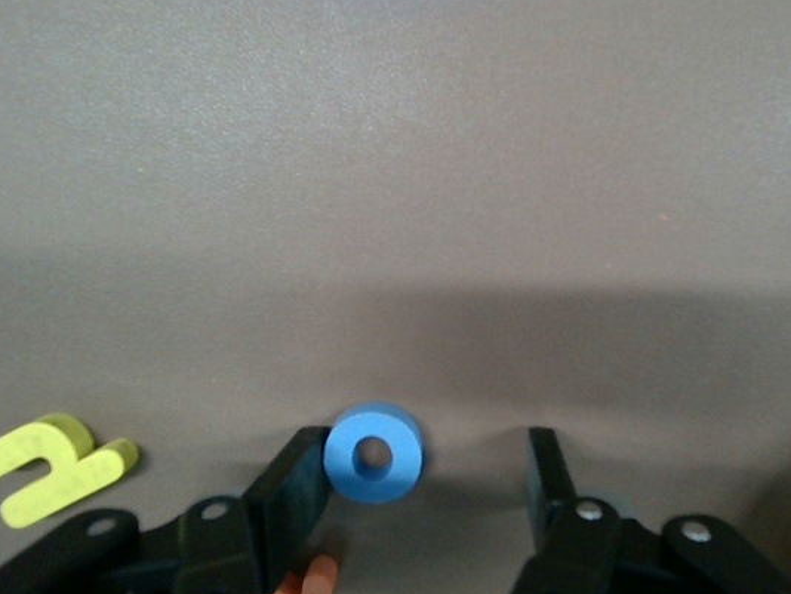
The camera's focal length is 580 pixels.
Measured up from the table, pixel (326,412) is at 0.000 metres.
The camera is 0.150 metres above the table.
